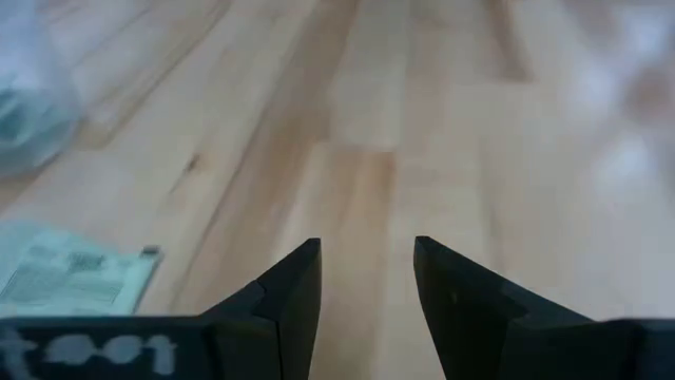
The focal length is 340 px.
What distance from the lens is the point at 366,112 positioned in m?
0.218

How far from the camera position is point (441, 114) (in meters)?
0.217

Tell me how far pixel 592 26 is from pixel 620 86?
0.097m

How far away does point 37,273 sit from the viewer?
0.458 ft

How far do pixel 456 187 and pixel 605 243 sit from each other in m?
0.071

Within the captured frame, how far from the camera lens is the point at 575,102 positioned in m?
0.227

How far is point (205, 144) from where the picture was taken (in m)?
0.197

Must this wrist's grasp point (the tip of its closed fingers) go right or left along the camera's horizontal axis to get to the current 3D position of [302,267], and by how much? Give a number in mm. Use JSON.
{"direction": "left", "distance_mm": 19}

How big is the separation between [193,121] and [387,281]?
153mm

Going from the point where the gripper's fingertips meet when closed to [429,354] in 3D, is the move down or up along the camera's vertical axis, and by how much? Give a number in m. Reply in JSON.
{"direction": "down", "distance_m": 0.040}

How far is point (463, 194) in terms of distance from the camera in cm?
17.4

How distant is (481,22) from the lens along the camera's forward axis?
0.306m

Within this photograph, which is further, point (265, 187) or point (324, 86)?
point (324, 86)

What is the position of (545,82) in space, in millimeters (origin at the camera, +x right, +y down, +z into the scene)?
(147, -79, 242)

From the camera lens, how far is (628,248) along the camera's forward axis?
154mm

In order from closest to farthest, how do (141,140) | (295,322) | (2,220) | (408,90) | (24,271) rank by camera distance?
(295,322) < (24,271) < (2,220) < (141,140) < (408,90)

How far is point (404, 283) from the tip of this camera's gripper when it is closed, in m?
0.042

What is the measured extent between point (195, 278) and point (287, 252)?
0.040m

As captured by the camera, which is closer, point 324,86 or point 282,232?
point 282,232

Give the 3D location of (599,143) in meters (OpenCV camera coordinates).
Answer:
(0.154, -0.030, 0.201)

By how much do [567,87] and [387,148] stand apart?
14.9 cm

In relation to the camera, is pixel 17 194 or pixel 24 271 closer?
pixel 24 271

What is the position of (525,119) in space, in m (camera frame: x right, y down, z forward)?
(0.117, -0.046, 0.215)

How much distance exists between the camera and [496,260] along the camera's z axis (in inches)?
5.89

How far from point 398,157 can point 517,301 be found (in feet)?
0.434

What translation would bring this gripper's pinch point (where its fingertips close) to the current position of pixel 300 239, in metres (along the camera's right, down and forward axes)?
(-0.028, 0.002, 0.047)

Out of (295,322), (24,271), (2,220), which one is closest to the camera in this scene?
(295,322)
